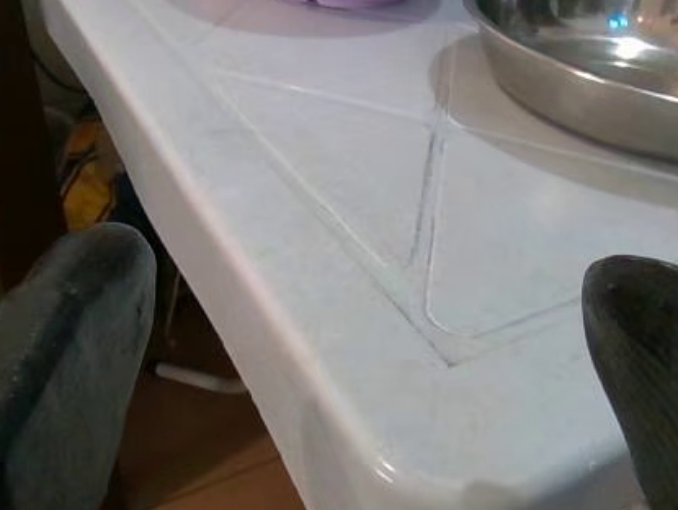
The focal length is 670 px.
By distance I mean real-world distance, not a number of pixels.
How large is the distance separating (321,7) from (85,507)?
31.3cm

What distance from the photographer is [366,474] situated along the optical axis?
5.57 inches

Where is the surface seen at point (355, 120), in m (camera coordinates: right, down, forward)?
(0.006, -0.050, 0.246)

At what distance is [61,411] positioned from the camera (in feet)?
0.219

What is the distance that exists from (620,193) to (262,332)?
0.126 meters

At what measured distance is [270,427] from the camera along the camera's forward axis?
0.181 metres

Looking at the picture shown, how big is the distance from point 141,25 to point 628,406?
288 millimetres

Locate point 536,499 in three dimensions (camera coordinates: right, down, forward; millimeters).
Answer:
(38, 48, 132)

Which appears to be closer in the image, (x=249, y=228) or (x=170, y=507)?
(x=249, y=228)

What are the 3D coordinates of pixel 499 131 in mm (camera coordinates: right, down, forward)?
(59, -46, 247)

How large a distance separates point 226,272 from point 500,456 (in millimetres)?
96

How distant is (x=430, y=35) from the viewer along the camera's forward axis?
320mm

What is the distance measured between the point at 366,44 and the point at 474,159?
4.20 inches

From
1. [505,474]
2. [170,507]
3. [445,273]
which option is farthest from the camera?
[170,507]

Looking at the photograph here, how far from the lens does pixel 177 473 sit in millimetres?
915

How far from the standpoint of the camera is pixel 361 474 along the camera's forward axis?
0.143m

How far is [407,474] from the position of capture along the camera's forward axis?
0.135 meters

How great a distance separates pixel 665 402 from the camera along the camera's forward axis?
3.19 inches

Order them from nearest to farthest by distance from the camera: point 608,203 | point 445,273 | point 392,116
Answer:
point 445,273
point 608,203
point 392,116

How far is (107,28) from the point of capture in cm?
30.9

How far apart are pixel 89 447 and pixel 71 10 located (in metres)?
0.315

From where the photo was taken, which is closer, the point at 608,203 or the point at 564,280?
the point at 564,280

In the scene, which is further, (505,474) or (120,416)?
(505,474)
